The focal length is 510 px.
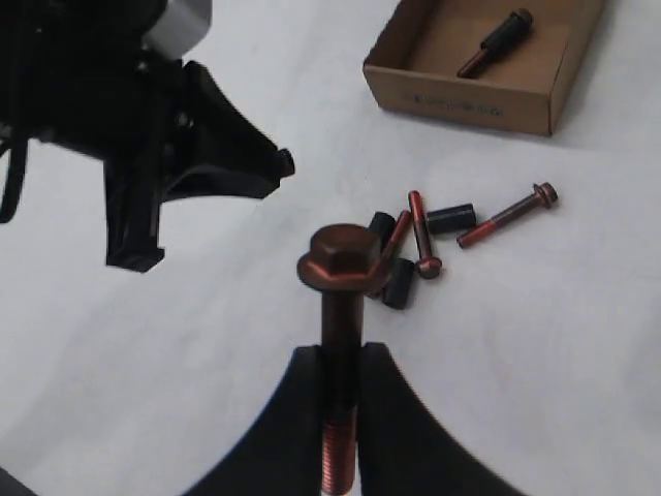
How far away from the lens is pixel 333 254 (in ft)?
0.31

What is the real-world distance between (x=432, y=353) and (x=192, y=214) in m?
0.25

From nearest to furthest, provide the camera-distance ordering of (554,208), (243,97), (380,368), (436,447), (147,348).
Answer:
1. (436,447)
2. (380,368)
3. (554,208)
4. (147,348)
5. (243,97)

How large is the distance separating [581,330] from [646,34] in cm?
22.8

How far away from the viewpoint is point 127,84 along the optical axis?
0.22 meters

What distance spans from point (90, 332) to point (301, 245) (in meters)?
0.21

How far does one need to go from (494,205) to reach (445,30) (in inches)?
6.81

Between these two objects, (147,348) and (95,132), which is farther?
(147,348)

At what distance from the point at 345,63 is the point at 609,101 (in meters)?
0.22

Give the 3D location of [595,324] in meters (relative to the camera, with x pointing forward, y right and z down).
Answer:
(0.311, 0.157, 0.061)

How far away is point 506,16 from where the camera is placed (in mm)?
421

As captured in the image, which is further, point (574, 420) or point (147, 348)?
point (147, 348)

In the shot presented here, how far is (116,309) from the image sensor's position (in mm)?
451

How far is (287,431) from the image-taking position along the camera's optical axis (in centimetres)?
8.0

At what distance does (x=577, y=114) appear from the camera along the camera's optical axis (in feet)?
1.21

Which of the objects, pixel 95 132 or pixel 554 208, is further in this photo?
pixel 554 208

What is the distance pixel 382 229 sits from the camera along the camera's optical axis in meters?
0.38

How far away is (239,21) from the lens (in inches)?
21.74

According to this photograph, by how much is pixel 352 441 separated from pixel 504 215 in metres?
0.26

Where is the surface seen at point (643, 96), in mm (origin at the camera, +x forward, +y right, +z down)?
(357, 214, -90)

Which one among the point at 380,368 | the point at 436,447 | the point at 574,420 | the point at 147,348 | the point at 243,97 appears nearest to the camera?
the point at 436,447

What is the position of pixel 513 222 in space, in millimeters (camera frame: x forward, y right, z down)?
(355, 123, -2)

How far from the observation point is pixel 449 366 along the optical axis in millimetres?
332
